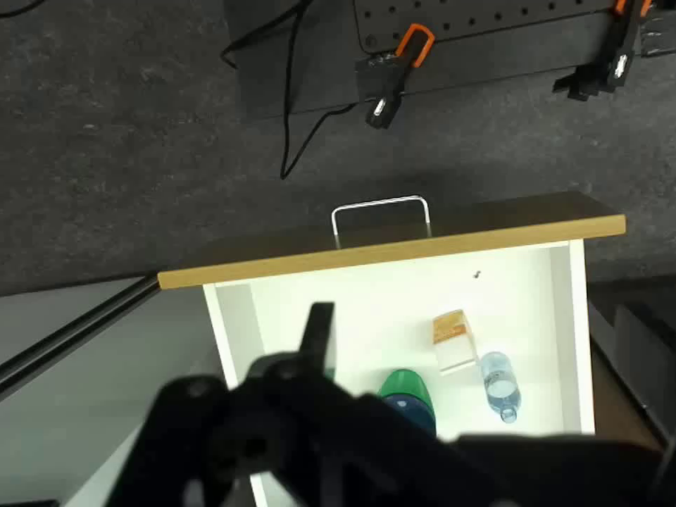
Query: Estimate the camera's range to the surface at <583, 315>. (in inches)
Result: I'd say 20 inches.
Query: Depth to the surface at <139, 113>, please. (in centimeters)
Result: 145 centimeters, roughly.
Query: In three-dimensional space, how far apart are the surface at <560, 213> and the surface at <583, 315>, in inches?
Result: 4 inches
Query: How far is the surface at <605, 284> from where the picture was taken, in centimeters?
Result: About 126 centimeters.
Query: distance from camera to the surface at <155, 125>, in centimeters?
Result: It's roughly 145 centimeters from the lens.
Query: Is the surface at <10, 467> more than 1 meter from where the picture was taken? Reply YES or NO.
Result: NO
